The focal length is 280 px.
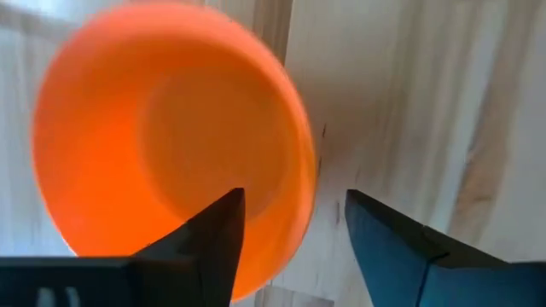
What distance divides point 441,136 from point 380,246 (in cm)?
7.6

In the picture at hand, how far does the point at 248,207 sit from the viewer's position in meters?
0.149

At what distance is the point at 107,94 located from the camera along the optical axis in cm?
13.2

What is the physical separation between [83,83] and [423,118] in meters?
0.156

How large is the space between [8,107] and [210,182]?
0.471ft

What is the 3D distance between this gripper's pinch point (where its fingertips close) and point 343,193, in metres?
0.040

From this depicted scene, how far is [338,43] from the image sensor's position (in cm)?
13.0

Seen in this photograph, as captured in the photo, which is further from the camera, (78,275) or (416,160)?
(416,160)

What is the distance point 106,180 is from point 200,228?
100 mm

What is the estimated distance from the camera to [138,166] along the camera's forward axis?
0.506ft

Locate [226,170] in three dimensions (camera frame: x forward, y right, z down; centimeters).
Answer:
(14.9, -2.6, 0.8)

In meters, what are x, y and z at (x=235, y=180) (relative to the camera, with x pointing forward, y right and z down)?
(0.149, -0.021, 0.013)

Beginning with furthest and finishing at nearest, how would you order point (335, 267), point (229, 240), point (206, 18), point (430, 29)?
point (335, 267) > point (430, 29) > point (206, 18) > point (229, 240)

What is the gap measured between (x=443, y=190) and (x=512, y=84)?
0.054 meters

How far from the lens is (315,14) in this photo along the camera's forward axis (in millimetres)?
130

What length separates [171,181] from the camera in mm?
156

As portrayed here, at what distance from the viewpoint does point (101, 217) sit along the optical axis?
0.135 meters

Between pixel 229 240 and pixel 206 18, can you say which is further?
pixel 206 18

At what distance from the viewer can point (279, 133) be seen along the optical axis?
5.45 inches

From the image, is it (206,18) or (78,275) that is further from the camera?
(206,18)

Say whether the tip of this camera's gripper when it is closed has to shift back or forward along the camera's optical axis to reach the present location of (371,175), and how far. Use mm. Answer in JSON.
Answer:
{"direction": "forward", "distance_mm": 27}

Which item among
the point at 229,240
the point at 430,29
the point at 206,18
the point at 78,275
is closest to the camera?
the point at 78,275

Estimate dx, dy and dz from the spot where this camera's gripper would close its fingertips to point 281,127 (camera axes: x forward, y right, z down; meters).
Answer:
(0.028, -0.007, -0.033)

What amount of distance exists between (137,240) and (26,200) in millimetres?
107

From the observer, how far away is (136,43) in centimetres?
11.7

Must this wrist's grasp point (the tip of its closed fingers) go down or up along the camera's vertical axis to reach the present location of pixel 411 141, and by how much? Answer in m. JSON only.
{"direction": "up", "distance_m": 0.026}

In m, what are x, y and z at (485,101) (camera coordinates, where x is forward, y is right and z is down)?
(0.122, 0.094, -0.024)
